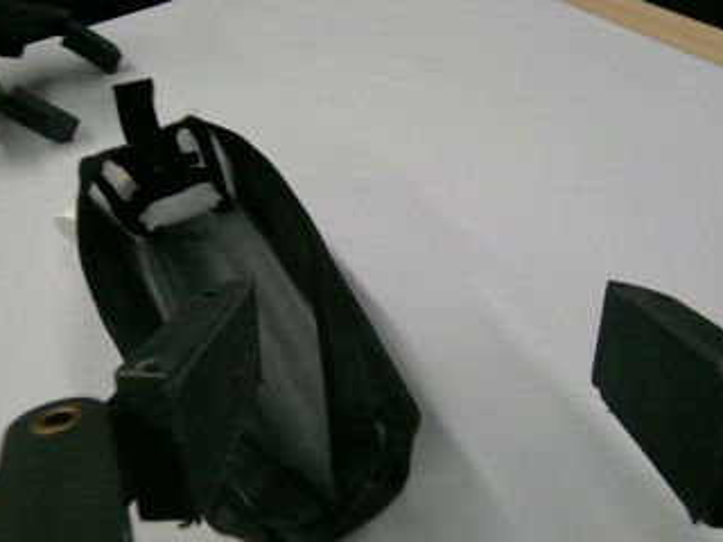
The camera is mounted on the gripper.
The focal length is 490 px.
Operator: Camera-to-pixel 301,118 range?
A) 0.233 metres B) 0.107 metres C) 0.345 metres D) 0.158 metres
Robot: C
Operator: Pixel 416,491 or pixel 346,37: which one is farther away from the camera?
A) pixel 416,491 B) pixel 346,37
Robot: B
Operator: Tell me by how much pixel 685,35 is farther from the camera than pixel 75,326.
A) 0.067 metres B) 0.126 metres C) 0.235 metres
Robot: B
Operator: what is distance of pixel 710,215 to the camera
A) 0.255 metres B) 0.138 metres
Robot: A
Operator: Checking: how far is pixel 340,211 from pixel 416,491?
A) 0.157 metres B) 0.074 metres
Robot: A
